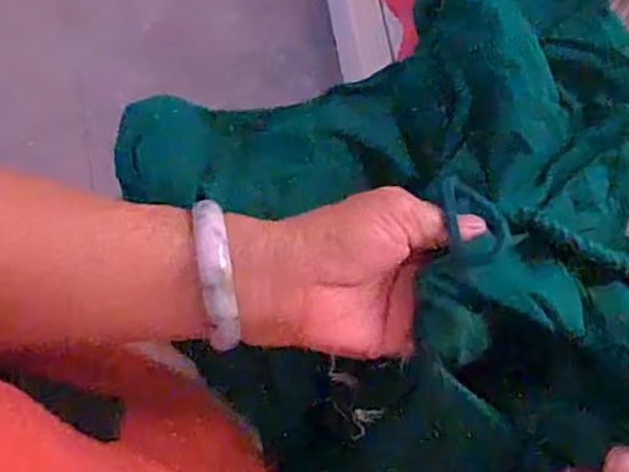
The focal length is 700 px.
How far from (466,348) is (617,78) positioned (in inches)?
8.33

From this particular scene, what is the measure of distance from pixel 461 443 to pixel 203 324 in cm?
17.3

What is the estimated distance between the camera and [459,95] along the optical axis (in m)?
0.425

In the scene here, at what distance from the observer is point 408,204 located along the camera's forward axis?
12.81 inches

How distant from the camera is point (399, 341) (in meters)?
0.352

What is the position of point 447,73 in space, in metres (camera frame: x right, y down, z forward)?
(0.083, -0.102, 0.426)

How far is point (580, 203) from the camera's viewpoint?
1.342 feet

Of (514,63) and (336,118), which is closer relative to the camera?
(514,63)

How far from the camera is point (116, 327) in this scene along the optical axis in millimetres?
309

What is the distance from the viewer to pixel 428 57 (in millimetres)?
430

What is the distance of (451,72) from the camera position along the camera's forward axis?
42.5cm

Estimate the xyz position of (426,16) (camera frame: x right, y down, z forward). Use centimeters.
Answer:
(7.0, -13.9, 43.0)

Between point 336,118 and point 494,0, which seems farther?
point 336,118

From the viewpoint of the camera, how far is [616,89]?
0.424 meters

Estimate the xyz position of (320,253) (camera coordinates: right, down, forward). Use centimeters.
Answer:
(0.3, 0.8, 31.9)

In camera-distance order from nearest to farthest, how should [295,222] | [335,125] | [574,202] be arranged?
1. [295,222]
2. [574,202]
3. [335,125]

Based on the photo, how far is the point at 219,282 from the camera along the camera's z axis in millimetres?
314

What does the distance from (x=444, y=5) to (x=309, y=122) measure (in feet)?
0.379

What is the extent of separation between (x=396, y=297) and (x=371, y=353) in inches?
1.22

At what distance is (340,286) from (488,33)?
0.645ft

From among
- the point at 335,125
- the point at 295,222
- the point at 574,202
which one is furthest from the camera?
the point at 335,125

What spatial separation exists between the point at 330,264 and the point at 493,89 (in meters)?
0.177
